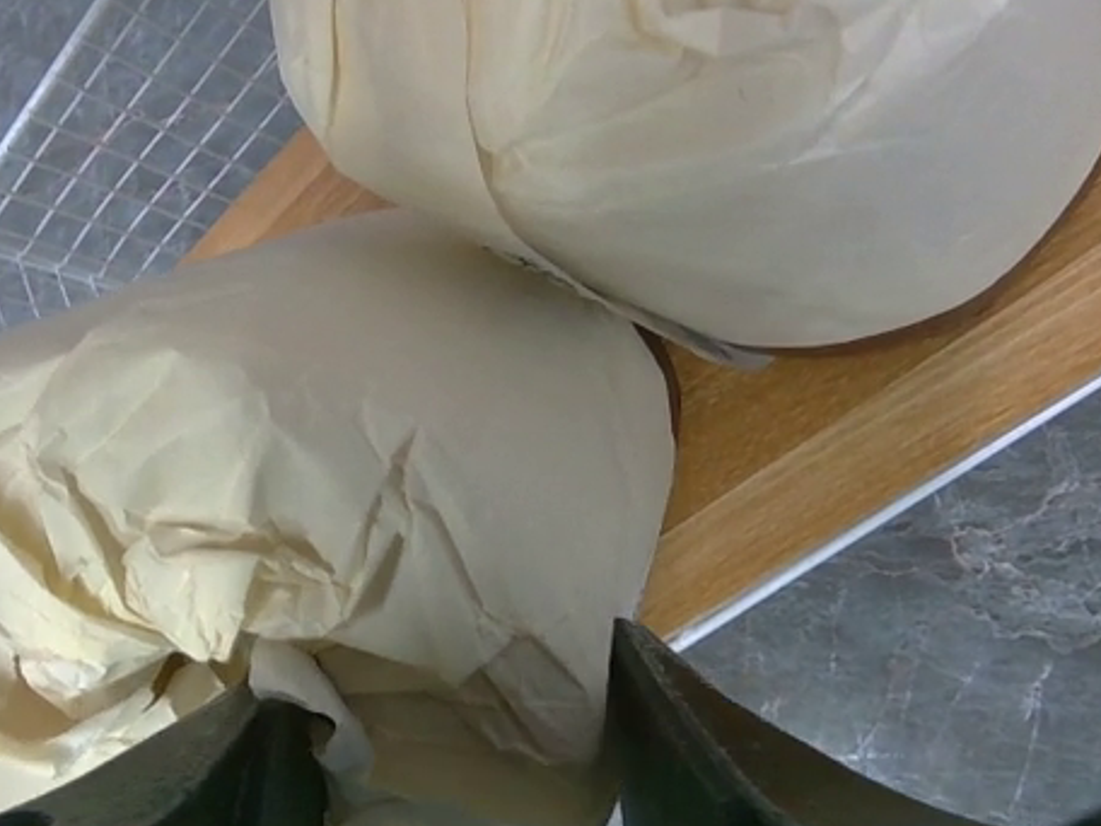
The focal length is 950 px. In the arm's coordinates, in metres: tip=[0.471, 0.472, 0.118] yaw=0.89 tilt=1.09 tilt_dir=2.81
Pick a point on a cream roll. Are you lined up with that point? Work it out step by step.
Cream roll: pixel (274, 486)
Going straight down, the gripper lands at: (473, 643)
Error right in the image ≈ 0.005 m (measured in the arm's xy plane; from this camera angle, the point appears left of the landing spot)
Error up in the image ≈ 0.018 m
Image right, in the arm's axes = (cos(yaw), sin(yaw)) = (cos(0.89), sin(0.89)) = (0.629, 0.777)
Image up, in the arm's axes = (-sin(yaw), cos(yaw)) = (-0.777, 0.629)
Move = error right × image right + error up × image up = 0.005 × (0.629, 0.777) + 0.018 × (-0.777, 0.629) = (-0.011, 0.015) m
Target = tip + move = (0.471, 0.472) + (-0.011, 0.015) = (0.460, 0.487) m
Length of the move = √((-0.011)² + 0.015²) = 0.019 m
Lined up (within 0.02 m)? 0.019 < 0.02, so yes
